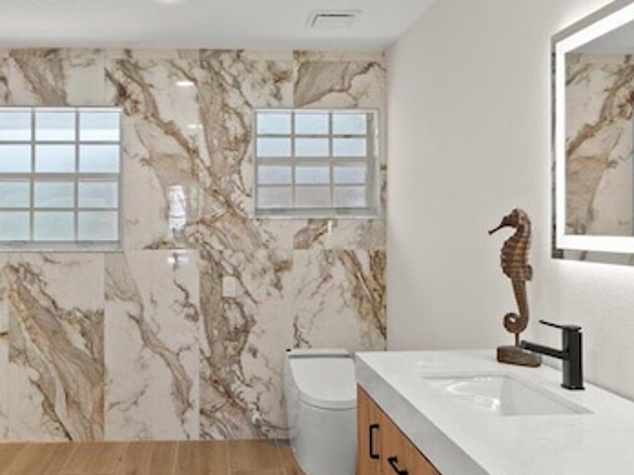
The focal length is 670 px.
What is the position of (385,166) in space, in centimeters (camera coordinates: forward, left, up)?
(456, -44, 48)

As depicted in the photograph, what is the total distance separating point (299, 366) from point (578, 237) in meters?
2.28

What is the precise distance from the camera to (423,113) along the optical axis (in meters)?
3.77

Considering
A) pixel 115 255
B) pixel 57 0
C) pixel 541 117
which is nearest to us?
pixel 541 117

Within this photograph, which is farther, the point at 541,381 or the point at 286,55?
the point at 286,55

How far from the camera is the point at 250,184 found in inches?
174

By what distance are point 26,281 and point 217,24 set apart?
6.67ft

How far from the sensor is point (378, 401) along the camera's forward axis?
225 cm

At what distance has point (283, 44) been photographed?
14.1 ft

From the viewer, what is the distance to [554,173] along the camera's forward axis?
231 cm

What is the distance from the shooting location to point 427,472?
1.74 m

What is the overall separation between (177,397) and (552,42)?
121 inches

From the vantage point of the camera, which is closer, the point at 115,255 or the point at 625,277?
the point at 625,277

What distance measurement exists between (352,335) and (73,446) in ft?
6.38

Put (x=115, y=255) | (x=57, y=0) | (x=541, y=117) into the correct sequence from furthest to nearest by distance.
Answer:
(x=115, y=255) → (x=57, y=0) → (x=541, y=117)

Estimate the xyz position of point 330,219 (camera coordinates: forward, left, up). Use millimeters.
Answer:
(4516, -79, 123)

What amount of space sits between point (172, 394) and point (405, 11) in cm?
272

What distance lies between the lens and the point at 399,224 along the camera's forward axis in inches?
168

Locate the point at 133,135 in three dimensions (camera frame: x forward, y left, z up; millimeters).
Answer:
(4254, 1208, 673)

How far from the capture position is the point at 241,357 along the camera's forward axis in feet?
14.3

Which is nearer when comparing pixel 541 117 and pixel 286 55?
pixel 541 117

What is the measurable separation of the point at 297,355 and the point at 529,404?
2284 millimetres

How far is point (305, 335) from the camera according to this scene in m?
4.45
